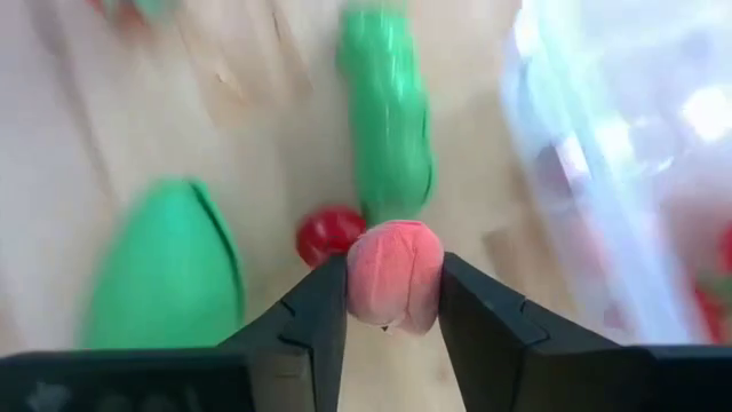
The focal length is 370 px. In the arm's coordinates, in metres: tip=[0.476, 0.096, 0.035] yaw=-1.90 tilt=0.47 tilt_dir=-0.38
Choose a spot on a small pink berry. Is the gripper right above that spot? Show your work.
Small pink berry: pixel (391, 275)
Where the gripper would land: (401, 270)
Error right in the image ≈ -0.004 m
Error up in the image ≈ 0.001 m
Image right, in the arm's axes = (cos(yaw), sin(yaw)) = (cos(-1.90), sin(-1.90)) = (-0.323, -0.946)
Image up, in the arm's axes = (-sin(yaw), cos(yaw)) = (0.946, -0.323)
Move = error right × image right + error up × image up = -0.004 × (-0.323, -0.946) + 0.001 × (0.946, -0.323) = (0.002, 0.003) m
New position = tip + move = (0.476, 0.096) + (0.002, 0.003) = (0.478, 0.099) m
Distance to move = √(0.002² + 0.003²) = 0.004 m
Lined up (within 0.02 m)? 0.004 < 0.02, so yes
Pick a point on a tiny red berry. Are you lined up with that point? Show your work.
Tiny red berry: pixel (329, 234)
Where the gripper would land: (401, 270)
Error right in the image ≈ -0.023 m
Error up in the image ≈ 0.012 m
Image right, in the arm's axes = (cos(yaw), sin(yaw)) = (cos(-1.90), sin(-1.90)) = (-0.323, -0.946)
Image up, in the arm's axes = (-sin(yaw), cos(yaw)) = (0.946, -0.323)
Move = error right × image right + error up × image up = -0.023 × (-0.323, -0.946) + 0.012 × (0.946, -0.323) = (0.019, 0.018) m
New position = tip + move = (0.476, 0.096) + (0.019, 0.018) = (0.495, 0.114) m
Distance to move = √(0.019² + 0.018²) = 0.026 m
Lined up (within 0.02 m)? 0.026 ≥ 0.02, so no
